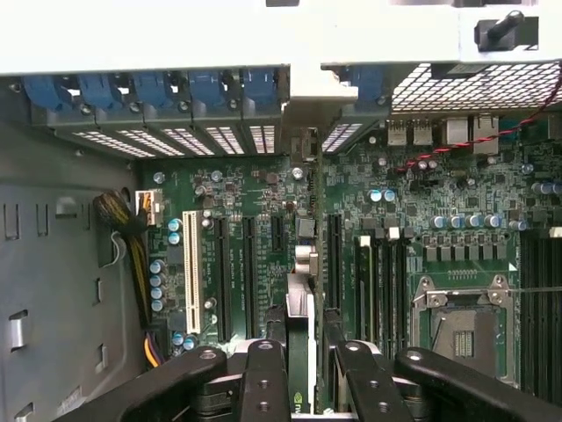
green motherboard position in the image = [255, 176]
real distance pixel [484, 112] to pixel [206, 269] (inches) = 8.4
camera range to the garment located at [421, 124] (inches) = no garment in this image
